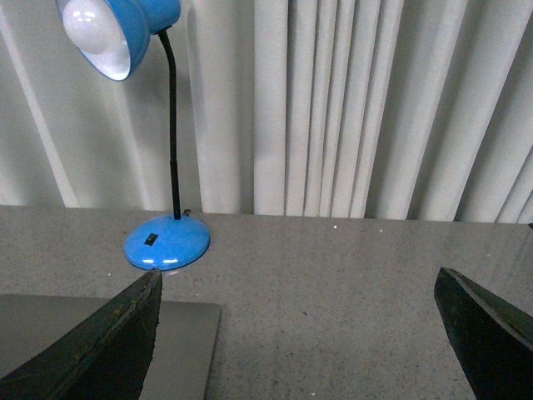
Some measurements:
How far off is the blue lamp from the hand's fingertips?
About 369mm.

